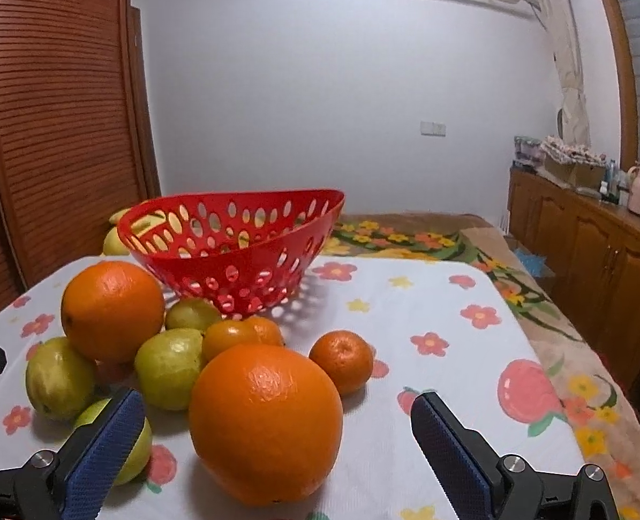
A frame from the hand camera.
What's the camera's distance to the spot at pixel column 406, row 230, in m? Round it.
Looks like 1.4 meters.

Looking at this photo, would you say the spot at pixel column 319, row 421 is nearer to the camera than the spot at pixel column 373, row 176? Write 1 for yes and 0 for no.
1

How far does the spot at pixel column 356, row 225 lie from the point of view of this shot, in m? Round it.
It's about 1.5 meters away.

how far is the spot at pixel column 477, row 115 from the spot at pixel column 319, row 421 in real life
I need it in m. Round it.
That's roughly 2.3 meters.

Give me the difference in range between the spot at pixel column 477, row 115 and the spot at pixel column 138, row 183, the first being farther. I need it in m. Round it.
Around 0.7 meters, I think.

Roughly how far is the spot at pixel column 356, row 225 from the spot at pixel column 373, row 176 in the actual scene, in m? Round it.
Roughly 0.8 meters.

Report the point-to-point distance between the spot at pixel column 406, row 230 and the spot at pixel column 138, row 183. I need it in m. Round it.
I get 1.2 meters.

